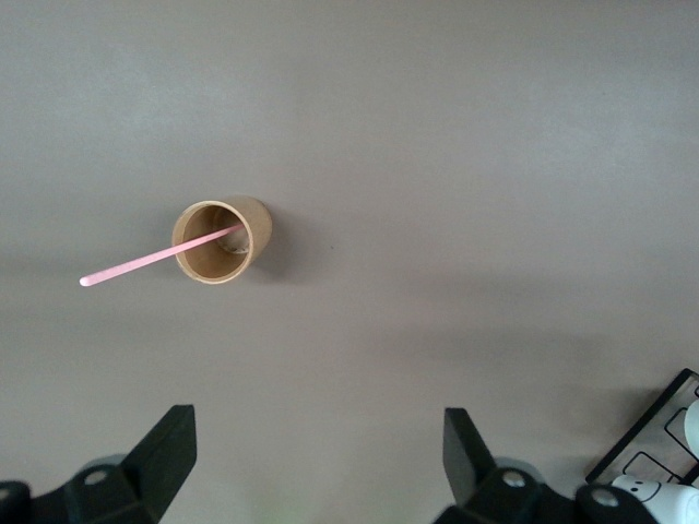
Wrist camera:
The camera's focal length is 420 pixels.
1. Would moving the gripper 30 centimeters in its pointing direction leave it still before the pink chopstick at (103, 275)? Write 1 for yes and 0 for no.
0
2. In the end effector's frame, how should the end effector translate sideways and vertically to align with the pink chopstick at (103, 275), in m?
0.179 meters to the left and 0.032 meters up
